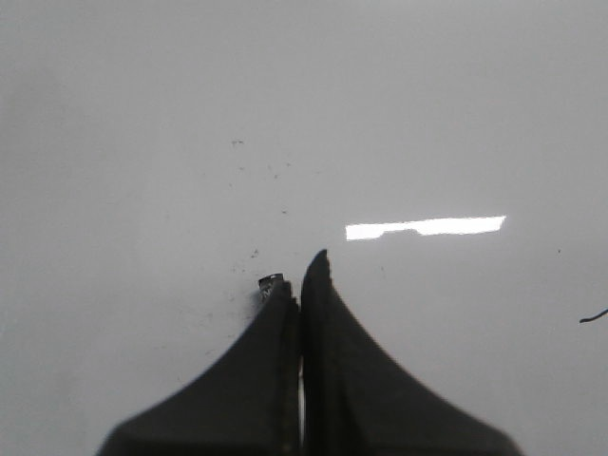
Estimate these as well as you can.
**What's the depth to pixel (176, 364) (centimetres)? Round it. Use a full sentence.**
The distance between the lens and pixel (176, 364) is 36 centimetres.

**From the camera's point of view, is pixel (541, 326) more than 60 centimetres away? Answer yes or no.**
no

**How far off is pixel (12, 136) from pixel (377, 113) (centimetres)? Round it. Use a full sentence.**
The actual distance between pixel (377, 113) and pixel (12, 136) is close to 31 centimetres.

